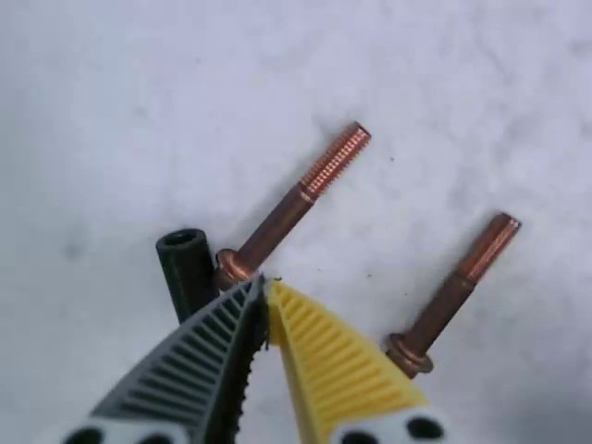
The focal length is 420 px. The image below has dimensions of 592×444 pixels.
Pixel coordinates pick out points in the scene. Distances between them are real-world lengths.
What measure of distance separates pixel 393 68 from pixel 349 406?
89mm

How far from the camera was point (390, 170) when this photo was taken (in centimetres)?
13.3

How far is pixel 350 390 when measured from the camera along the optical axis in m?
0.088

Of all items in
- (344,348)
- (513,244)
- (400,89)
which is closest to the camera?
(344,348)

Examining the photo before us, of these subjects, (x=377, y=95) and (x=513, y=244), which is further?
(x=513, y=244)

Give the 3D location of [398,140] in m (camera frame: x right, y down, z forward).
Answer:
(0.034, -0.023, 0.129)

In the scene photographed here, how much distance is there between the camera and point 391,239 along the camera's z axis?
0.143 metres

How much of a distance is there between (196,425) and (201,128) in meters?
0.083

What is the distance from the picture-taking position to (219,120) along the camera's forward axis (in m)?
0.127

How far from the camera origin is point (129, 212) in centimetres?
14.0

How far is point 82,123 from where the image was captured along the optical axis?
128mm

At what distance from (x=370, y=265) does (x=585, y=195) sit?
0.072 metres

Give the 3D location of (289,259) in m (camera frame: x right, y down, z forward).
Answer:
(0.001, 0.015, 0.148)

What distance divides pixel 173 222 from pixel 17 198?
0.051 meters

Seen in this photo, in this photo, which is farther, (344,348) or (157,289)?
(157,289)

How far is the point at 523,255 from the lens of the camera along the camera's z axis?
14.5 centimetres

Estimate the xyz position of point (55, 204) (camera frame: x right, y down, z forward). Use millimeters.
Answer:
(-77, -4, 140)

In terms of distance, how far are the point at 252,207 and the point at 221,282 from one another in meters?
0.030

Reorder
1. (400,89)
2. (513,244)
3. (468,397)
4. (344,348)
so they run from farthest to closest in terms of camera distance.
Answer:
(468,397), (513,244), (400,89), (344,348)

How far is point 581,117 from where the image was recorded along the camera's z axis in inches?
4.90

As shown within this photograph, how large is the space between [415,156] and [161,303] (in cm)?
10.4

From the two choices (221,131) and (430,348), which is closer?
(221,131)

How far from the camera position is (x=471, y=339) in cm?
16.1
